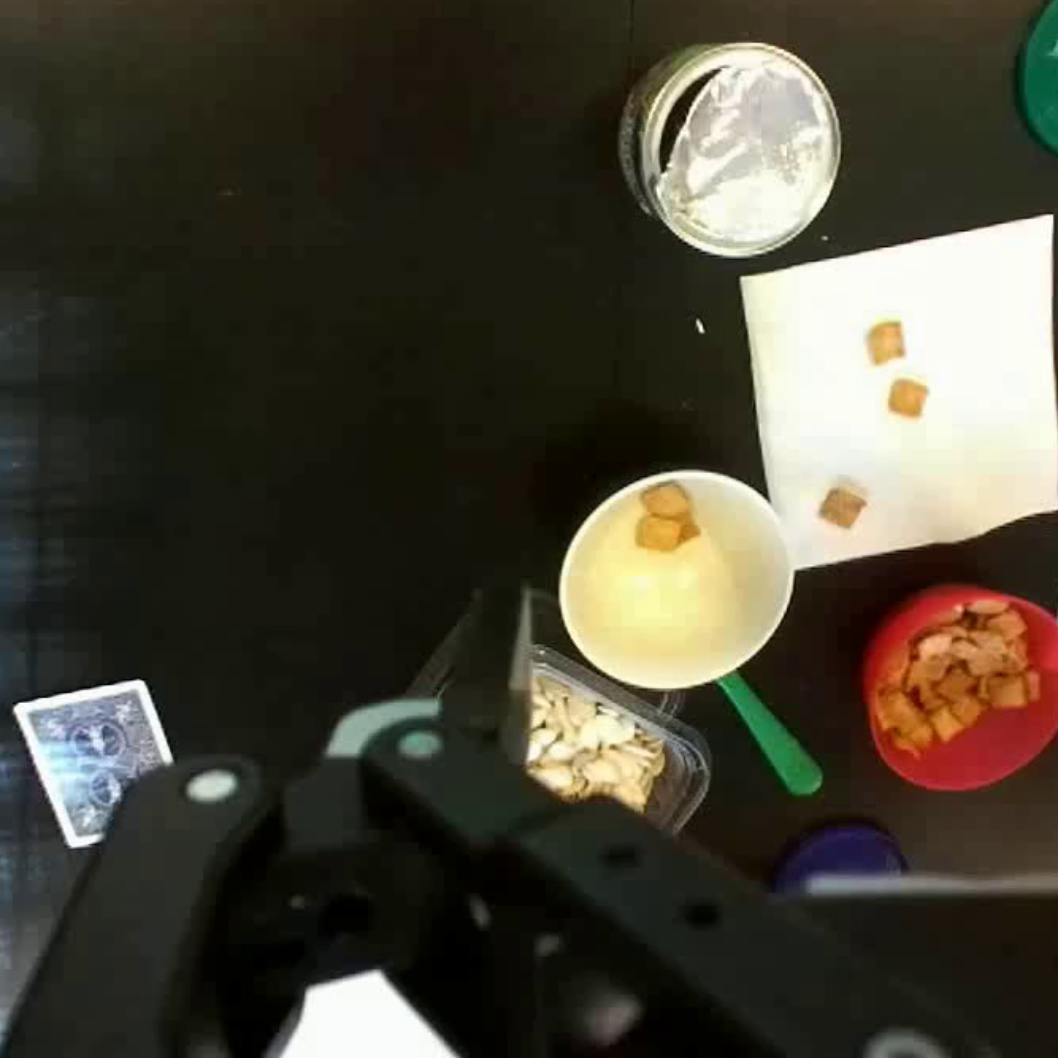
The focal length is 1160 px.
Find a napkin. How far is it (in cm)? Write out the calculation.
Position in the image: (955, 457)
Edge pixels: (757, 422), (1054, 369)
Span in pixels = sqrt((1054 - 757)^2 + (422 - 369)^2) = 302 px
Actual span: about 16.4 cm
Distance = focal length * actual span / span in pixels = 1160 * 16.4 / 302 = 63.0 cm
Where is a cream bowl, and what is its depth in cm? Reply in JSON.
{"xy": [693, 628], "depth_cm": 60.8}
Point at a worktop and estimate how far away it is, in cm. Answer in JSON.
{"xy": [322, 394], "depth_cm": 56.1}
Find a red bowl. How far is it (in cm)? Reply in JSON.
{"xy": [981, 765], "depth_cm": 67.2}
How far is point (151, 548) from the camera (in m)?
0.572
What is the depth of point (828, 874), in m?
0.702
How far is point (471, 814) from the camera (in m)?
0.104
